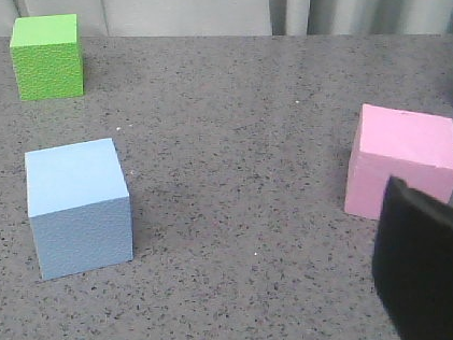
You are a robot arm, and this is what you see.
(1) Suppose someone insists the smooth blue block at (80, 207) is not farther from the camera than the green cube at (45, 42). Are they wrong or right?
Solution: right
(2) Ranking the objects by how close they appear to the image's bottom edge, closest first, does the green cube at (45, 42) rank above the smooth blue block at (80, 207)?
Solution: no
